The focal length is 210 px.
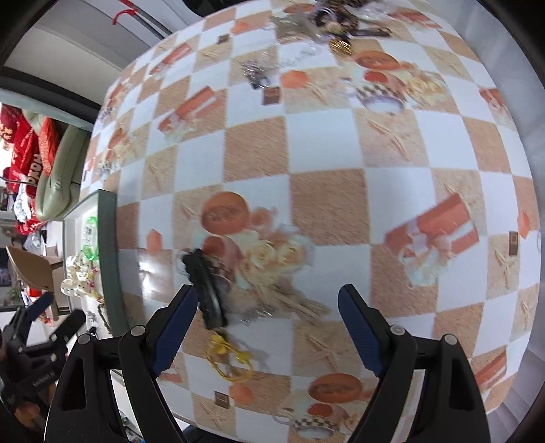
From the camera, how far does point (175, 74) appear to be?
24.5cm

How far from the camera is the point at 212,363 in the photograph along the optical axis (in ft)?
0.620

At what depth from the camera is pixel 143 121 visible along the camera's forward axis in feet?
0.851

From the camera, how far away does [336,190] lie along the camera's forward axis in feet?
0.551

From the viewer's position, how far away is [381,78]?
0.501 ft

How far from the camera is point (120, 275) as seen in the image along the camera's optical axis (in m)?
0.255

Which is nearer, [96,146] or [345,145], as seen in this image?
[345,145]

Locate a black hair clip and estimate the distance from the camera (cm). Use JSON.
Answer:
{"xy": [204, 289], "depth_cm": 19.4}

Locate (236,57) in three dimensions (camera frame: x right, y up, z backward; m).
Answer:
(-0.042, 0.238, -0.210)

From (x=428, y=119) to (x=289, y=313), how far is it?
233 mm

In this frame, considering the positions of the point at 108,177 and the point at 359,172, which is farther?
the point at 108,177

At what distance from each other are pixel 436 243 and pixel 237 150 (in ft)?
0.680

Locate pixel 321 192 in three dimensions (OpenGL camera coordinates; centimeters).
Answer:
(4.6, 3.4, -17.2)

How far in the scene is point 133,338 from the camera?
0.063 metres

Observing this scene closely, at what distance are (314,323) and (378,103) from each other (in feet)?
0.708

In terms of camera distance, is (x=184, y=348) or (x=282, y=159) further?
(x=184, y=348)

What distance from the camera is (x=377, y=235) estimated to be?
0.155 metres

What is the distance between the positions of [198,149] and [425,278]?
26.2cm
